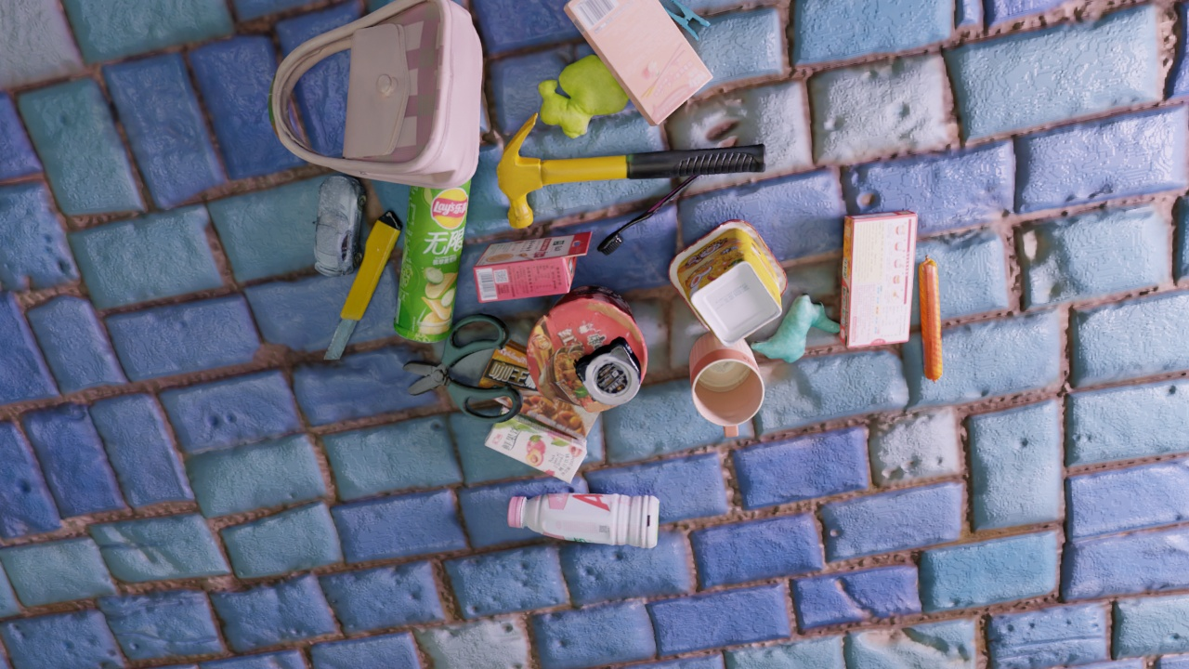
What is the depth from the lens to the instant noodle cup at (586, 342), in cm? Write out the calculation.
Edges: (588, 286), (589, 412)
Physical size across the view ≈ 14.9 cm
Apparent size = sqrt((589 - 588)^2 + (412 - 286)^2) = 126 px
Focal length ≈ 850 px
Depth = focal length * physical size / apparent size = 850 * 14.9 / 126 = 100.5 cm
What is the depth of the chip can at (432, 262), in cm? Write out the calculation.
Edges: (439, 189), (420, 342)
Physical size across the view ≈ 18.1 cm
Apparent size = sqrt((439 - 420)^2 + (342 - 189)^2) = 154 px
Depth = focal length * physical size / apparent size = 850 * 18.1 / 154 = 99.9 cm
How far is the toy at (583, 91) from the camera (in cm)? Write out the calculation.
Edges: (542, 121), (613, 76)
Physical size across the view ≈ 9.4 cm
Apparent size = sqrt((613 - 542)^2 + (121 - 76)^2) = 84 px
Depth = focal length * physical size / apparent size = 850 * 9.4 / 84 = 95.1 cm
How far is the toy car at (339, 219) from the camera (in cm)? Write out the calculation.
Edges: (344, 175), (335, 276)
Physical size across the view ≈ 12.0 cm
Apparent size = sqrt((344 - 335)^2 + (276 - 175)^2) = 101 px
Depth = focal length * physical size / apparent size = 850 * 12.0 / 101 = 101.0 cm
